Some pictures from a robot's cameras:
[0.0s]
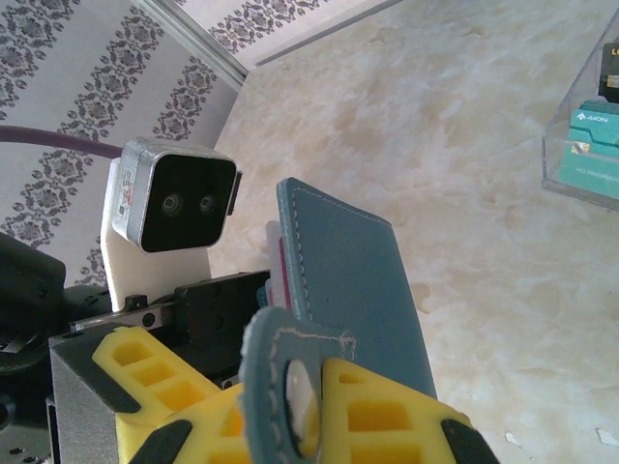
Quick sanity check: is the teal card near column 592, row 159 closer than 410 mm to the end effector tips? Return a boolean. true
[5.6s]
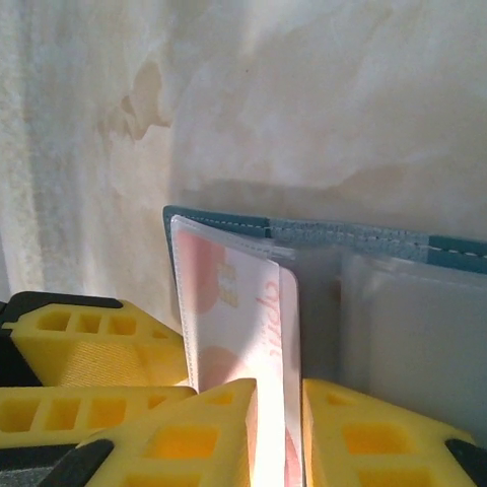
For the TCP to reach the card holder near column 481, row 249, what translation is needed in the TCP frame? right by 35 mm, up by 42 mm, back by 6 mm
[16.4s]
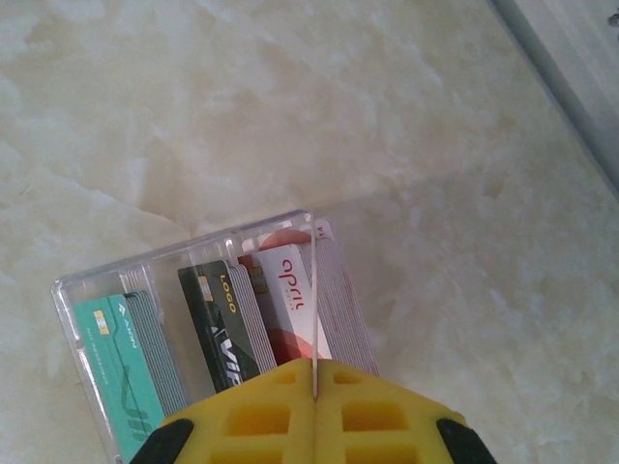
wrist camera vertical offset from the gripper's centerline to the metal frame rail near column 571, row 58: up by 70 mm
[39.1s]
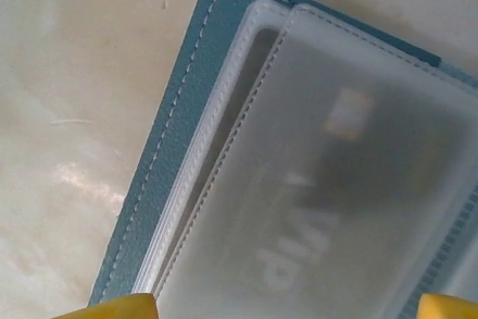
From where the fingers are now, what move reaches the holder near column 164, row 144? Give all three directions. left by 31 mm, up by 28 mm, forward by 30 mm
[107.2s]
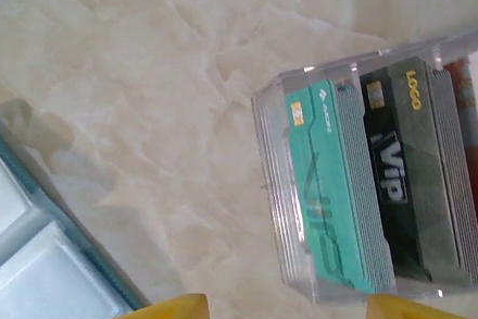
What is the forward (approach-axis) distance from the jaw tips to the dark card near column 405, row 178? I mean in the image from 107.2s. 88 mm
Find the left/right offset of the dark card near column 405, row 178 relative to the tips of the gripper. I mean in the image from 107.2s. right by 50 mm
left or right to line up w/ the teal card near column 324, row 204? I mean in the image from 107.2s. right
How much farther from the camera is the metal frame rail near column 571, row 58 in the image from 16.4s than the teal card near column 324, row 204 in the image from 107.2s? 80 mm
